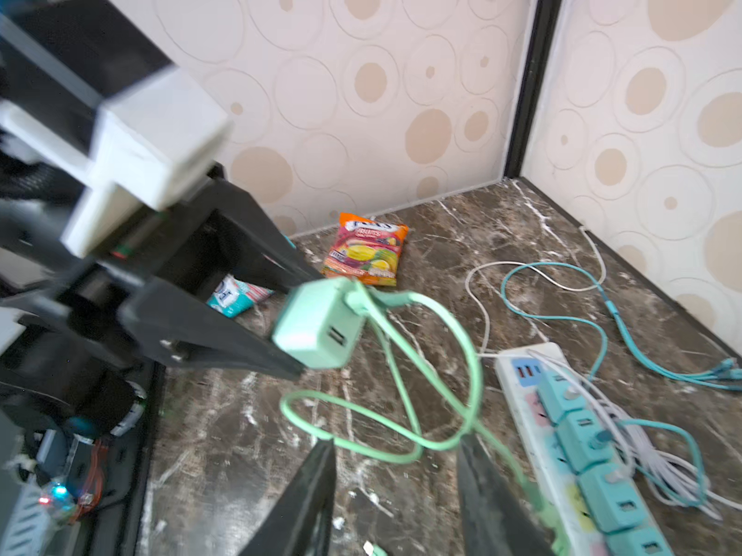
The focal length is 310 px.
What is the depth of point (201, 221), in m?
0.15
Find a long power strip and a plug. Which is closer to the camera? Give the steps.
Long power strip: at (555, 476), depth: about 29.9 cm
Plug: at (317, 331), depth: about 14.2 cm
Compare the depths: 14.2 < 29.9
Closer to the camera: plug
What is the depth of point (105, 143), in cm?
8.7
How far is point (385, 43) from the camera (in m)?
0.51
